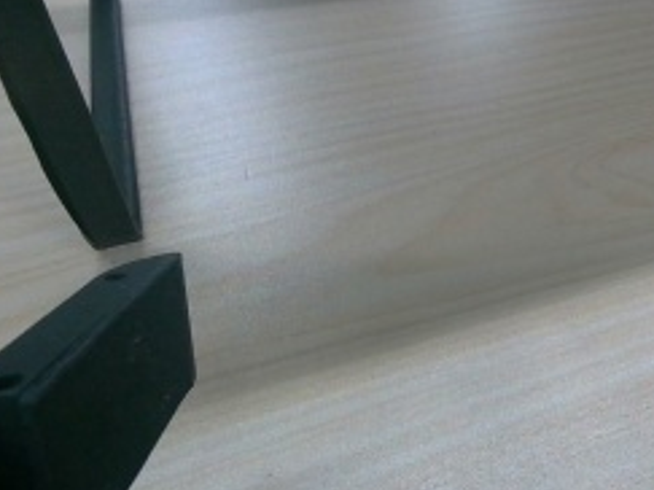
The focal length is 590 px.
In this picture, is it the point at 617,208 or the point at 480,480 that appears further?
the point at 617,208

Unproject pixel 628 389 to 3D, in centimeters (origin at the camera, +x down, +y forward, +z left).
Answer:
(3.7, 14.2, -7.7)

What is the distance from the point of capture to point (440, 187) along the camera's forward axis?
19.9 centimetres

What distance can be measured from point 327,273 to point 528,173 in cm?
8.4

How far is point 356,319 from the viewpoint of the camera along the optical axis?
16.3 centimetres

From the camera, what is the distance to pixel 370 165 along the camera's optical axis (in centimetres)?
20.9

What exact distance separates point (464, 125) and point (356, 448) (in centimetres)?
13.6

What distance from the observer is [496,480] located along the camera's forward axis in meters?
0.129

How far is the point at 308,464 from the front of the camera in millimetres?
136

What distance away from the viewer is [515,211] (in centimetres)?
18.9

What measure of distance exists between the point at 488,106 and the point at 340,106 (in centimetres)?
6.1

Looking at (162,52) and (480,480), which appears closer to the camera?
(480,480)

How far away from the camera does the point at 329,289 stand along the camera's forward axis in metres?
0.170

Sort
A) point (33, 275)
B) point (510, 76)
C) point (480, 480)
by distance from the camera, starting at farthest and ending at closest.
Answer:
point (510, 76)
point (33, 275)
point (480, 480)

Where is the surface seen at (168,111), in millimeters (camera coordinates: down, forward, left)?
(-52, 238, 61)

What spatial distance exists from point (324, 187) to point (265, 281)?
0.045 m

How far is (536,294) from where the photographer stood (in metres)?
0.165
